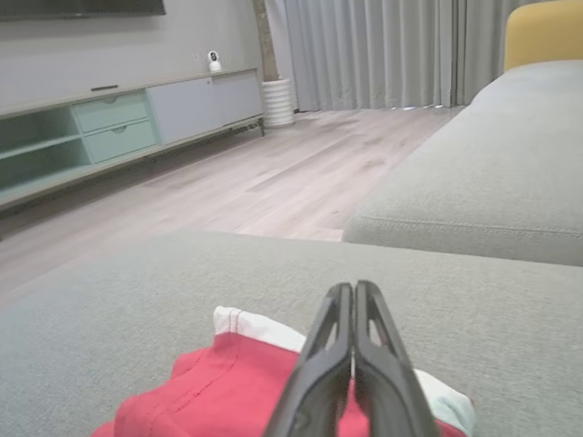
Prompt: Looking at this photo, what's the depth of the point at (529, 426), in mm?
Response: 181 millimeters from the camera.

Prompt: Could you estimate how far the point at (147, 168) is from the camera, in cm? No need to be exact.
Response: 276 centimeters or so.

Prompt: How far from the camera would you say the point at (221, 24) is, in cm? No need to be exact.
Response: Close to 333 centimeters.

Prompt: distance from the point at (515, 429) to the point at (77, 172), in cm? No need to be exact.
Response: Just about 232 centimeters.

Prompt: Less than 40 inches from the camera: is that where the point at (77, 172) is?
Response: no

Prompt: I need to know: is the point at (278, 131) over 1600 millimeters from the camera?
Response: yes

